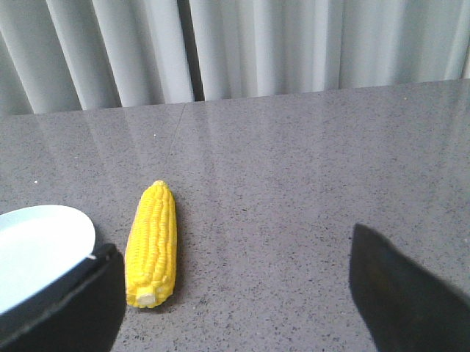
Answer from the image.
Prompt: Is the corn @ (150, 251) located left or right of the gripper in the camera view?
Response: left

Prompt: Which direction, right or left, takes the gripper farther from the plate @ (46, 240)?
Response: right

